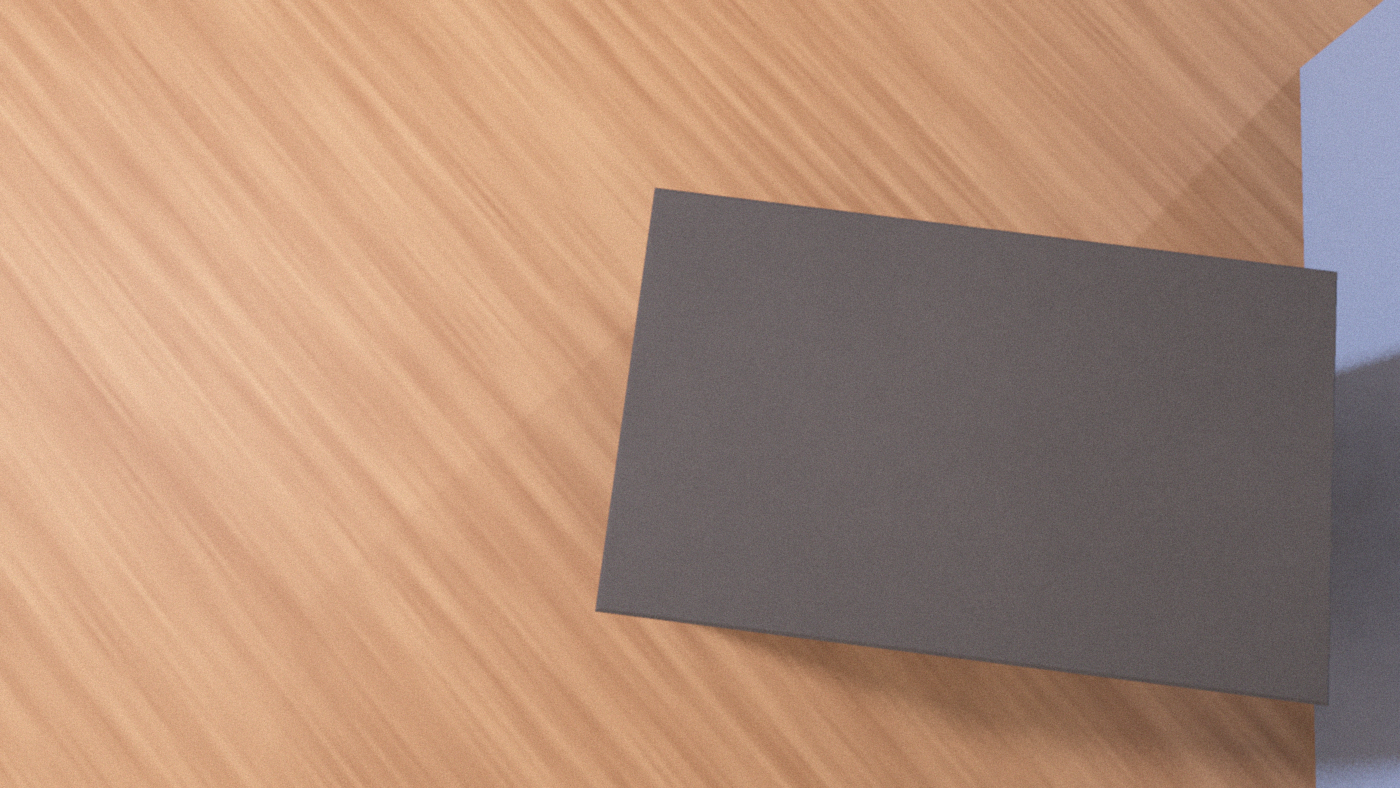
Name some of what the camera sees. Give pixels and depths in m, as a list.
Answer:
- box [979,446]: 0.190 m

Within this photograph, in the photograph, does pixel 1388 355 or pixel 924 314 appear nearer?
pixel 924 314

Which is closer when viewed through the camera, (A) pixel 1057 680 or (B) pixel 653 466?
(B) pixel 653 466

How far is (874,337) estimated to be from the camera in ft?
0.635

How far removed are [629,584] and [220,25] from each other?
0.221 meters

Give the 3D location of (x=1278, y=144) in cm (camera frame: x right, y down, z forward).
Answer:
(16.9, -7.3, 29.0)

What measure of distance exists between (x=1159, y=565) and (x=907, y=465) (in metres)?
0.050

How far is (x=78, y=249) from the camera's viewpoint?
0.925ft

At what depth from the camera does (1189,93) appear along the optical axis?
0.960ft

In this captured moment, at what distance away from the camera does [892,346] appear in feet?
0.634

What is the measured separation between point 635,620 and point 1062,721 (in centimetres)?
11.6

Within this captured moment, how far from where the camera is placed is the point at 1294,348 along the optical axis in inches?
7.63

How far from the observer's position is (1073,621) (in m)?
0.185

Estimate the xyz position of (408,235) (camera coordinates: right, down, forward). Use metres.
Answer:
(-0.083, -0.045, 0.283)

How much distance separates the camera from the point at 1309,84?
11.36 inches

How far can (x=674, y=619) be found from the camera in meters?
0.185

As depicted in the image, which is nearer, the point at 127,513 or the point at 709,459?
the point at 709,459

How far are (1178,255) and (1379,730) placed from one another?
135 mm
